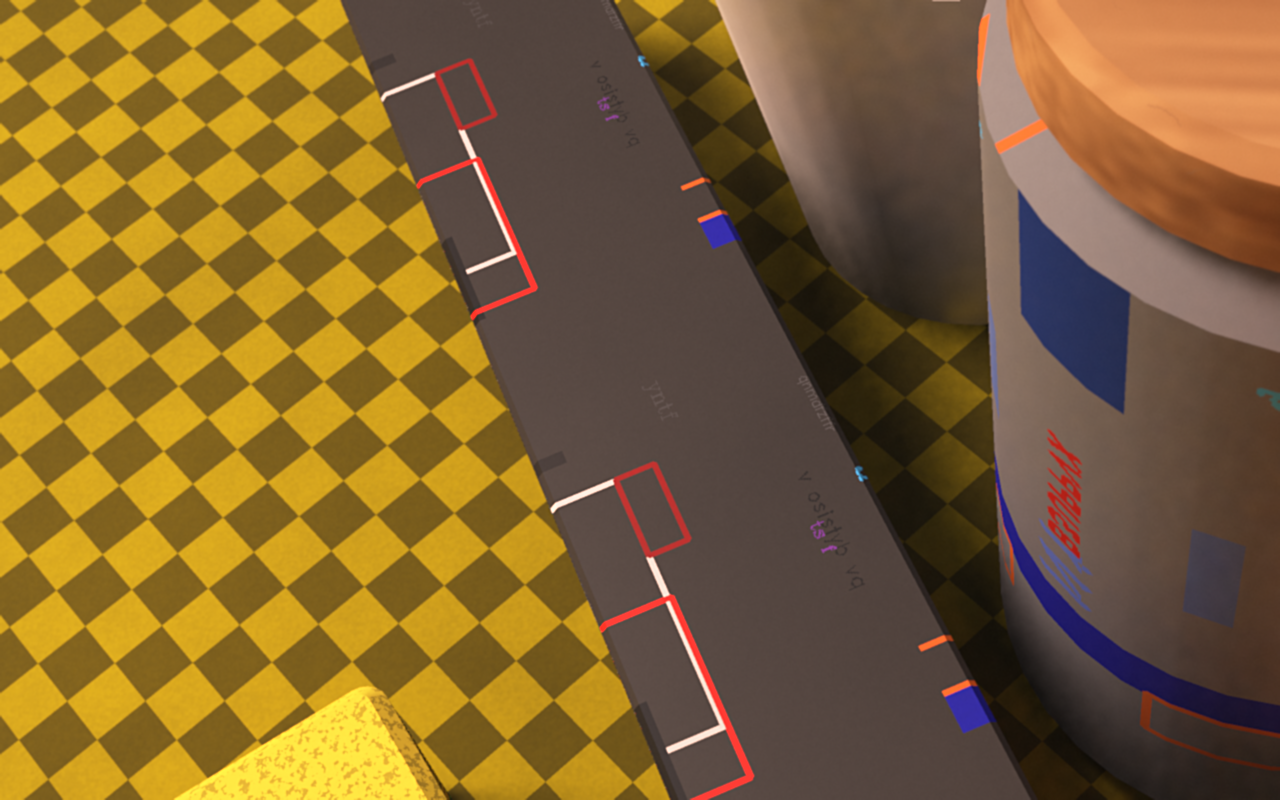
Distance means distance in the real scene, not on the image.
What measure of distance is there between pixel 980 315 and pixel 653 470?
80mm

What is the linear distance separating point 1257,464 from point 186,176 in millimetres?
222

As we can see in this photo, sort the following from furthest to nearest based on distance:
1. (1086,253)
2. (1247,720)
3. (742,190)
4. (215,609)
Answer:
(742,190)
(215,609)
(1247,720)
(1086,253)

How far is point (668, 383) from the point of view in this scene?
26.0 cm

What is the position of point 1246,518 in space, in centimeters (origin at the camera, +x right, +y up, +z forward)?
(5.8, -1.1, 19.8)

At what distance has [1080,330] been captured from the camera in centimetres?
19.1

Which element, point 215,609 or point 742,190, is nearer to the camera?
point 215,609

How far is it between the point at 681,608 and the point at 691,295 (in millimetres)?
45

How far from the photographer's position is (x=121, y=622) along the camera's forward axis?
0.312 metres

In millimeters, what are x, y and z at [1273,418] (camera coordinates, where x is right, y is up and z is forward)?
(56, -2, 182)

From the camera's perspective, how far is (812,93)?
270 millimetres

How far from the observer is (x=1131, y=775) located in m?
0.263

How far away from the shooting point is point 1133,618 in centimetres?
22.8

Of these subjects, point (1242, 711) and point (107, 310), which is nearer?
point (1242, 711)

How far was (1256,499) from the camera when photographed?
0.637 ft

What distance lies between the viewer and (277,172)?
0.356 m

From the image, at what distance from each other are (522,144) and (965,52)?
6.7 centimetres

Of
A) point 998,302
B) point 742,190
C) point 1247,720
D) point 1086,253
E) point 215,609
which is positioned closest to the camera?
point 1086,253

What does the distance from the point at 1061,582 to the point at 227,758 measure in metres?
0.127

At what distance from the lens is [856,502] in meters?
0.246

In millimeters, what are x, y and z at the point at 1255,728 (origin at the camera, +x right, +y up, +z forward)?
(70, -38, 235)

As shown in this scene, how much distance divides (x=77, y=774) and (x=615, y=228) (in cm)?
11.3
